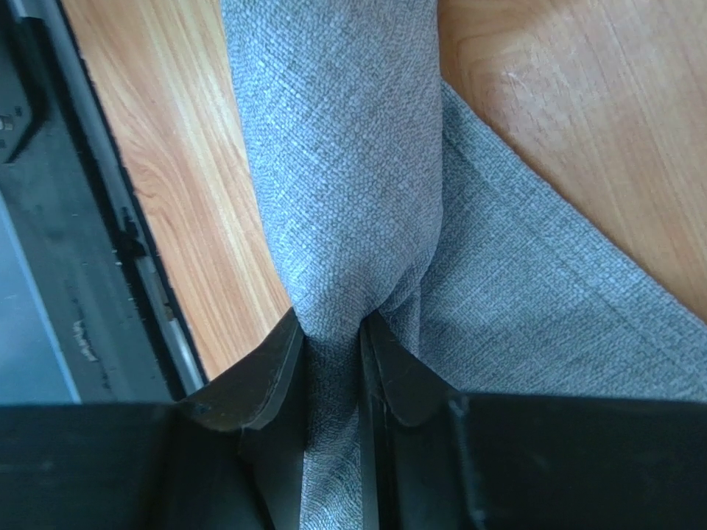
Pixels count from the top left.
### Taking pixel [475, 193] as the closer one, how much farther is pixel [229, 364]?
90 mm

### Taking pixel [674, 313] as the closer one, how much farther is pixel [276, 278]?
76 mm

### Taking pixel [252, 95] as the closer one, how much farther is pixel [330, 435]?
24 mm

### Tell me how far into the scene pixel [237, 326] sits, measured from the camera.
204 mm

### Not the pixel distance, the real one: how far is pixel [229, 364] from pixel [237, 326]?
22 mm

